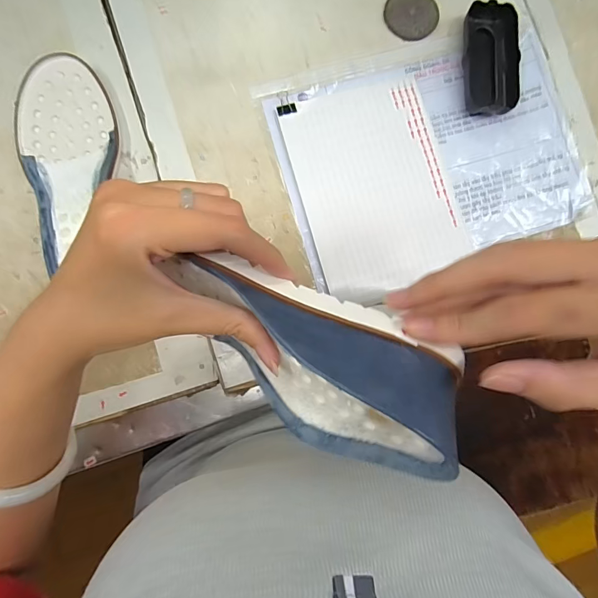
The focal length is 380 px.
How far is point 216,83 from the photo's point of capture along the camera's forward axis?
1.260ft

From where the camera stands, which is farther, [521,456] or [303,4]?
[521,456]

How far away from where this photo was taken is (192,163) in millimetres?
380

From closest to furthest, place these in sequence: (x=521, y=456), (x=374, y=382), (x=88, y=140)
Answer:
(x=374, y=382) → (x=88, y=140) → (x=521, y=456)

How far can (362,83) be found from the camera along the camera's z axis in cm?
39.2

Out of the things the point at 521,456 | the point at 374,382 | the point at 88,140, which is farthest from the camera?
the point at 521,456

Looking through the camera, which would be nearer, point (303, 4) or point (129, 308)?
point (129, 308)

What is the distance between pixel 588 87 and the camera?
16.18 inches

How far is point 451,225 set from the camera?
1.258 feet

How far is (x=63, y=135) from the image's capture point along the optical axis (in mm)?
370

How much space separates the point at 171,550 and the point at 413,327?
160 millimetres

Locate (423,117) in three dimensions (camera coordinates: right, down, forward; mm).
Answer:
(127, -186, 387)

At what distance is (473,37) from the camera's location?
0.400 m

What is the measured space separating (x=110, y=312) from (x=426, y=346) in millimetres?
151

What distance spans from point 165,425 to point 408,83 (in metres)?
0.428

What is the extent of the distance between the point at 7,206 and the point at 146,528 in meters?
0.328

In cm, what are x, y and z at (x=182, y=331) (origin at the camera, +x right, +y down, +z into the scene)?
(-5.9, 1.6, 19.8)

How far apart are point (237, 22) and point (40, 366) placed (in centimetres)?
37.4

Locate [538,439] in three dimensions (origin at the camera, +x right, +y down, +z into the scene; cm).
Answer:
(40.7, 23.9, 64.7)

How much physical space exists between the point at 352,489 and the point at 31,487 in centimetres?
20.2

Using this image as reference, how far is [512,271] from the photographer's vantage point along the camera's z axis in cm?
15.9

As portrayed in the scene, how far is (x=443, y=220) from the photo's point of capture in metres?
0.383

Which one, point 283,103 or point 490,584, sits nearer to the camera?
point 490,584
